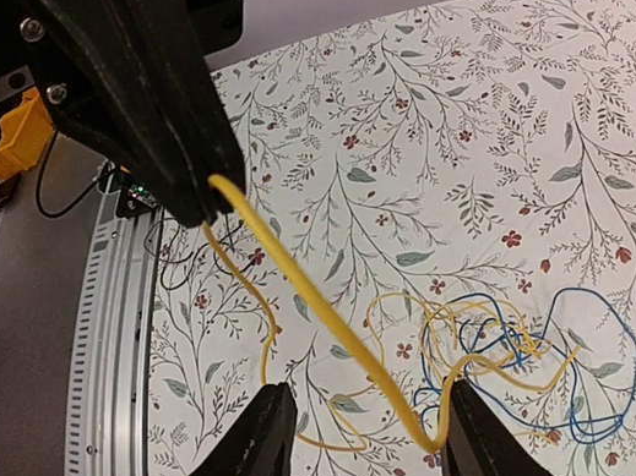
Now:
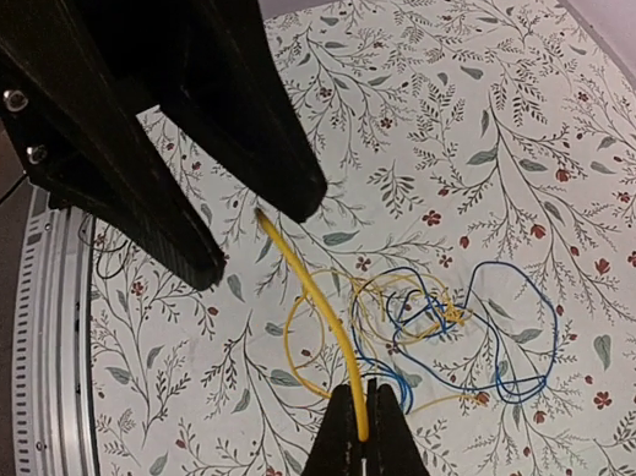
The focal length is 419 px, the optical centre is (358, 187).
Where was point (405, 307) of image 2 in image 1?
[479, 335]
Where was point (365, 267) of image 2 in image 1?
[439, 290]
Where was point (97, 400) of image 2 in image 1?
[152, 411]
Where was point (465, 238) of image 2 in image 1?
[546, 261]
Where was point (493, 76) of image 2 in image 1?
[576, 86]
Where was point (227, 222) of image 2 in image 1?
[296, 237]
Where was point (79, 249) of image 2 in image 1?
[144, 258]
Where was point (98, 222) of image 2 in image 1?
[164, 230]
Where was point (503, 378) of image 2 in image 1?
[577, 416]
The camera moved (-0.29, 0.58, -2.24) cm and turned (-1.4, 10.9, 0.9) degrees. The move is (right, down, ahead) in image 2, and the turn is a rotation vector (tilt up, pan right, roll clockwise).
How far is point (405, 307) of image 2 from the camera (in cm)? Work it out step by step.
In image 1: (479, 335)
Lens distortion: too large to triangulate
Estimated depth ≈ 35.5 cm
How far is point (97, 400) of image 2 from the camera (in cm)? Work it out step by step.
In image 1: (152, 411)
Lens distortion: too large to triangulate
Estimated depth ≈ 32.7 cm
